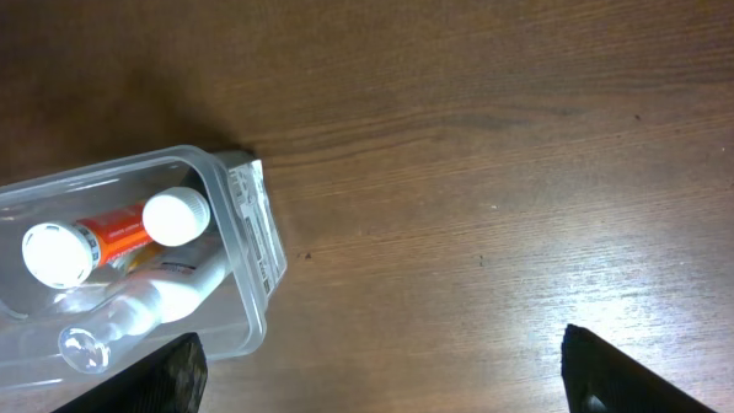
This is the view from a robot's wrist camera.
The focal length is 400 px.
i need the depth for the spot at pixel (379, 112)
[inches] 11.9 in
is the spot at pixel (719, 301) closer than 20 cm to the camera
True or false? false
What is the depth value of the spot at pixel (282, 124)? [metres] 0.311 m
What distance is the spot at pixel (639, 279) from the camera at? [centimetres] 31.5 cm
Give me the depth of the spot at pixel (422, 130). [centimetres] 30.3 cm
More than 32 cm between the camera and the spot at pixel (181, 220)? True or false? false
